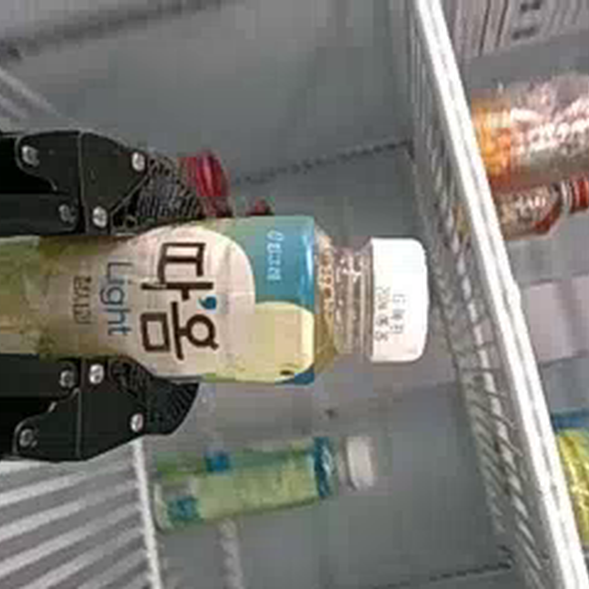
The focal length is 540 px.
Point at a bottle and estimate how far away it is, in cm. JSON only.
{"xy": [285, 474], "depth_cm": 41.0}
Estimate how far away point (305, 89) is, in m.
0.466
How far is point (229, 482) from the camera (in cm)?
41.6
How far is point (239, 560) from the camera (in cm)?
56.2
